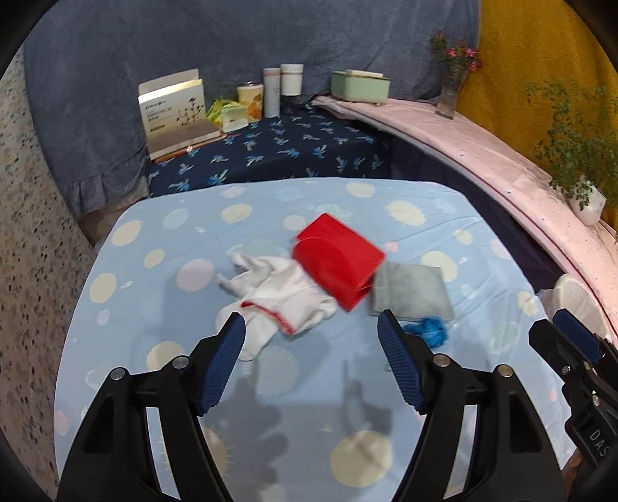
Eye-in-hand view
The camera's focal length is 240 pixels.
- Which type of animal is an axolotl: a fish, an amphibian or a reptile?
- An axolotl is an amphibian.
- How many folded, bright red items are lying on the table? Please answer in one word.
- One
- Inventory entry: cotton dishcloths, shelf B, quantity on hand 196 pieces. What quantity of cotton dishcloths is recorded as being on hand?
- The recorded quantity on hand is 196 pieces.
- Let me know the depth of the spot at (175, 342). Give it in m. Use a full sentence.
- The camera sees the spot at (175, 342) at a depth of 0.195m.
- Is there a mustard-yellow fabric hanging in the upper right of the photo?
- Yes, there is.
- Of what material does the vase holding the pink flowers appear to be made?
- Clear glass
